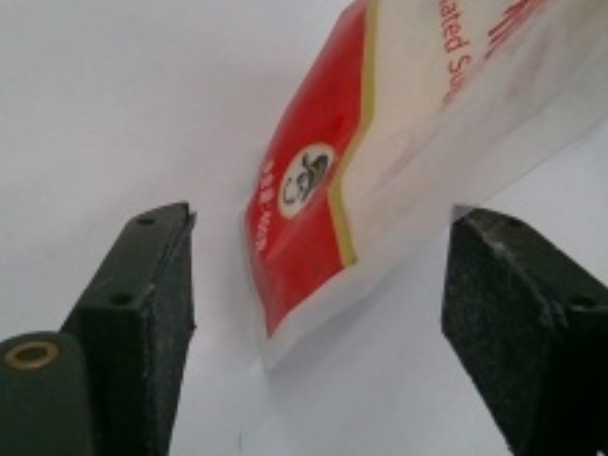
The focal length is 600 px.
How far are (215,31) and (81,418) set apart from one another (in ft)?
0.630

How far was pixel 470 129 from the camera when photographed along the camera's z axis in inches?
4.14

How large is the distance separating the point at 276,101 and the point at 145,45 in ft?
0.166

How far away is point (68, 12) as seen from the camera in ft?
0.663

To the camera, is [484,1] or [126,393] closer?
[126,393]

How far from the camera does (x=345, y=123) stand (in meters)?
0.161

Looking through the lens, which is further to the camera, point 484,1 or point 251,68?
point 251,68

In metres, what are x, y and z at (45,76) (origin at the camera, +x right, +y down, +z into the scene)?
(-0.083, -0.048, 0.188)

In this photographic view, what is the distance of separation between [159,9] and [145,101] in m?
0.043

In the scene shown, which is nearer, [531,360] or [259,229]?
[531,360]

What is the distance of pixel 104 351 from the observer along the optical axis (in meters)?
0.076

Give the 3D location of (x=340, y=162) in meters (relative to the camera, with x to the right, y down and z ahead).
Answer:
(0.009, -0.016, 0.153)

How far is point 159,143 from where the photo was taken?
195 mm

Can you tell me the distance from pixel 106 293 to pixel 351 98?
0.101 m

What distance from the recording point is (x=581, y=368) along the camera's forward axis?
0.251 ft

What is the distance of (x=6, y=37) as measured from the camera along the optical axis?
187mm

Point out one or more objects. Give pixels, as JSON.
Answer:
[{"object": "pouch", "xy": [451, 93]}]

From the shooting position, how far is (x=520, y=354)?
8.3cm
